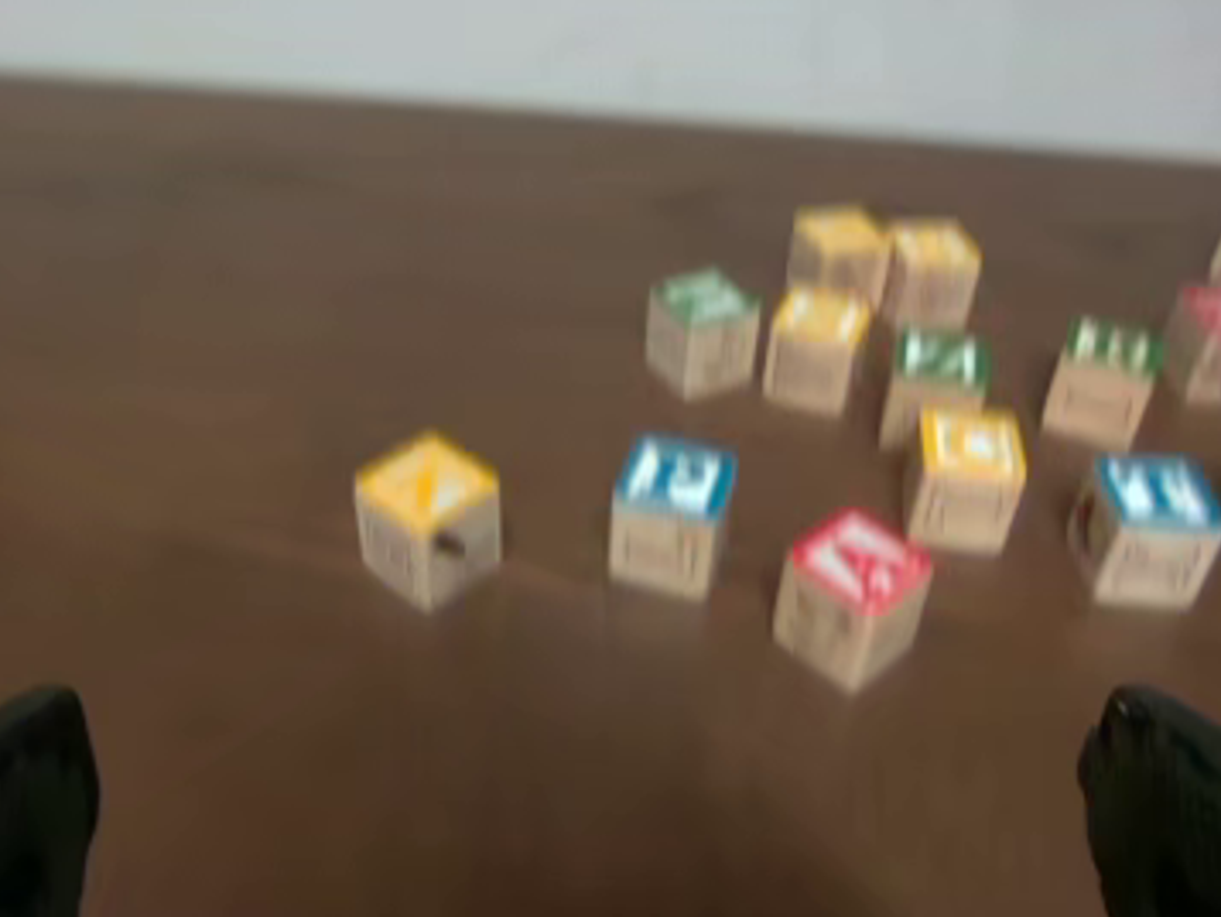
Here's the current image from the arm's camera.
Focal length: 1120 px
**Hey, how wide's the yellow block at (425, 480)? Measure in inches.**
Close to 1.2in.

**Give me the depth of the yellow block at (425, 480). Measure in inches.**
12.3in.

